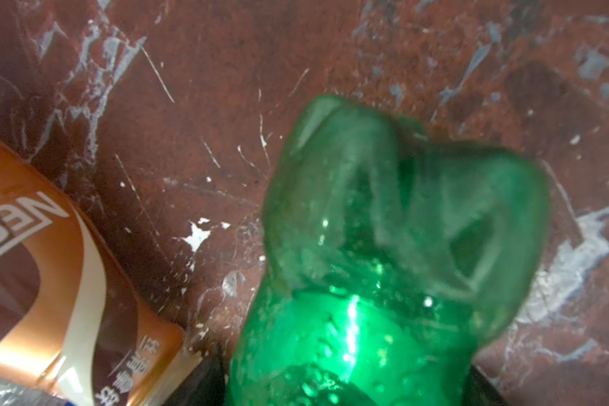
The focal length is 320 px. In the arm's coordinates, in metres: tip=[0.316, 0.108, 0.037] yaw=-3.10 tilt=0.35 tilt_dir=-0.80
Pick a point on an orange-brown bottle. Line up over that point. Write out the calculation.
Orange-brown bottle: pixel (14, 298)
Going straight down, the gripper lands at: (345, 313)
Error right in the image ≈ -0.094 m
Error up in the image ≈ 0.018 m
Image right, in the arm's axes = (cos(yaw), sin(yaw)) = (cos(-3.10), sin(-3.10)) = (-0.999, -0.042)
Image up, in the arm's axes = (-sin(yaw), cos(yaw)) = (0.042, -0.999)
Move = error right × image right + error up × image up = -0.094 × (-0.999, -0.042) + 0.018 × (0.042, -0.999) = (0.095, -0.014) m
Goal = tip + move = (0.316, 0.108) + (0.095, -0.014) = (0.411, 0.094) m
Distance to move = √(0.095² + (-0.014)²) = 0.096 m
Already lined up (within 0.02 m)? 0.096 ≥ 0.02, so no
